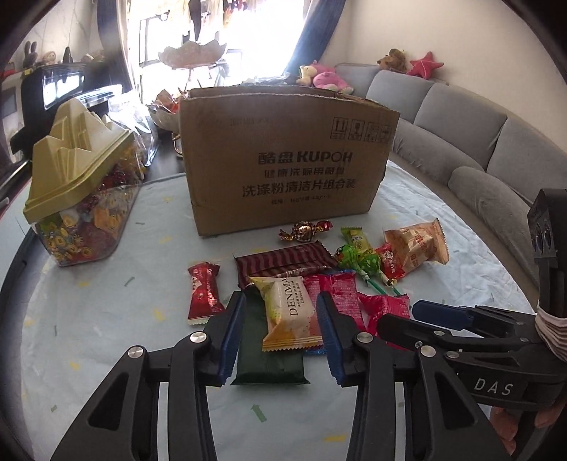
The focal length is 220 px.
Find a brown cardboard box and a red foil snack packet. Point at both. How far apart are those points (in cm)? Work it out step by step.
Brown cardboard box: pixel (270, 156), depth: about 18.7 cm
Red foil snack packet: pixel (304, 260), depth: about 20.5 cm
Gap across the image: about 10.0 cm
Depth gap = 20.5 - 18.7 = 1.8 cm
Distance = sqrt(gap across the image^2 + depth gap^2) = sqrt(10.0^2 + 1.8^2) = 10.2 cm
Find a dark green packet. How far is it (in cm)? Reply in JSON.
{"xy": [257, 367], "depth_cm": 12.9}
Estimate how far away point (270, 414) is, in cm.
11.4
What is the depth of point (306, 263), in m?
0.201
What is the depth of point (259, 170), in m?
0.195
